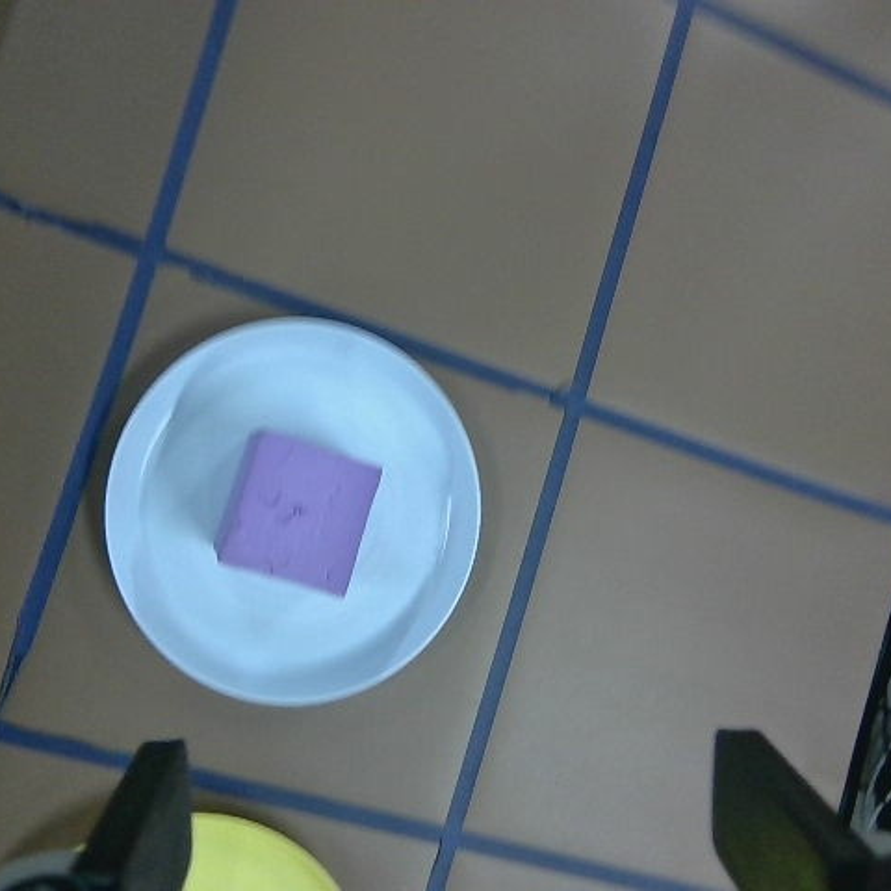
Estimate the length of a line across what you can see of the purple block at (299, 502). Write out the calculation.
True span ≈ 6.0 cm
Endpoints: (277, 576), (318, 445)
Span in the image = √((318 − 277)² + (576 − 445)²) = 137 px
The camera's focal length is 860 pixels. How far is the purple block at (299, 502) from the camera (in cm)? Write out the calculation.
Distance = focal length × true span / span in the image = 860 × 6.0 / 137 = 37.7 cm
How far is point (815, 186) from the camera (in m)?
0.510
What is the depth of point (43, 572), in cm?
41.5
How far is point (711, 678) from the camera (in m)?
0.495
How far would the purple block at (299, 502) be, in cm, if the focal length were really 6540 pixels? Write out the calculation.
Distance = focal length × true span / span in the image = 6540 × 6.0 / 137 = 286.4 cm
